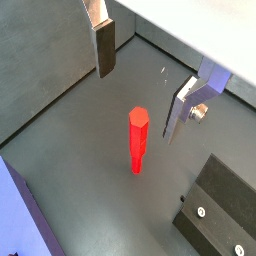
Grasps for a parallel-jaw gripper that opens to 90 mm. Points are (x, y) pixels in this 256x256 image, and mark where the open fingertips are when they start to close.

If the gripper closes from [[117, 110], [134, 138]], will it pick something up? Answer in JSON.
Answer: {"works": false, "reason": "finger_hits_object"}

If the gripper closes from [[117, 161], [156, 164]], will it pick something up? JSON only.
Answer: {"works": false, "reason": "slips"}

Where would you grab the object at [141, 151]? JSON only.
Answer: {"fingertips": [[120, 135], [155, 139]]}

